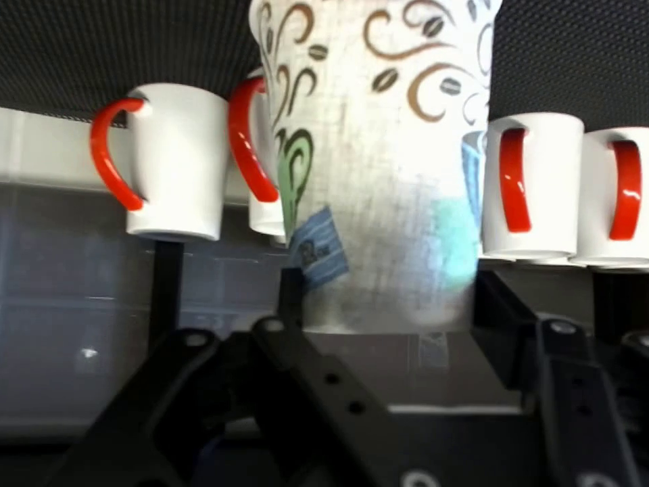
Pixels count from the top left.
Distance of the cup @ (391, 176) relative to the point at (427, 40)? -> 4.0 cm
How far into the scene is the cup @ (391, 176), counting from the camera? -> 14.3 cm
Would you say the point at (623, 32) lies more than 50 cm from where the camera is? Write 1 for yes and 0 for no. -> 0
